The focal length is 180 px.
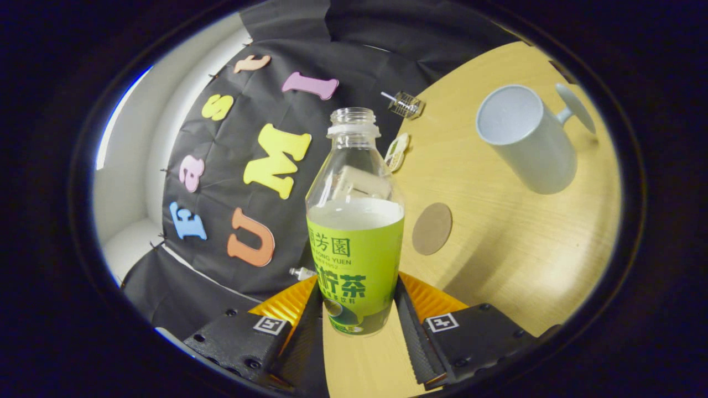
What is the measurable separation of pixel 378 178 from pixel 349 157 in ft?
0.069

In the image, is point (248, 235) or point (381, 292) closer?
point (381, 292)

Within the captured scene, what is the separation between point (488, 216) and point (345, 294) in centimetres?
20.1

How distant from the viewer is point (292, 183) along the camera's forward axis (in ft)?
2.492

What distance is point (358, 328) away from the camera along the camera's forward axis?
0.106 m

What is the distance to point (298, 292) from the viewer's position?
0.345 ft

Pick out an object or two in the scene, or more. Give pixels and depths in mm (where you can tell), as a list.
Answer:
- light wooden table [514,237]
- green label [355,244]: 89 mm
- round brown flat coaster [432,228]
- handle [577,109]

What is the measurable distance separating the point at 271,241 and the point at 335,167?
0.836 metres

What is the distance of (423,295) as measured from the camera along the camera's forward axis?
9.7 centimetres

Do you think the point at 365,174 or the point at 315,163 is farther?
the point at 315,163

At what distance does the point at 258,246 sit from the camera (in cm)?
77.8

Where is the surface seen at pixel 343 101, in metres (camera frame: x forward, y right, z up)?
(0.708, -0.075, 0.548)

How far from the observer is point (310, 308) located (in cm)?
9.3

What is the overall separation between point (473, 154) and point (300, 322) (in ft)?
1.129

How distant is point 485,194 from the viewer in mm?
204

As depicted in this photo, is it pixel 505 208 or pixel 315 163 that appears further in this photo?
pixel 315 163

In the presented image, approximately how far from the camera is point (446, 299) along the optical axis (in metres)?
0.087

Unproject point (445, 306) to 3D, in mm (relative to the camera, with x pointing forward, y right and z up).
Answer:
(80, 52, -72)
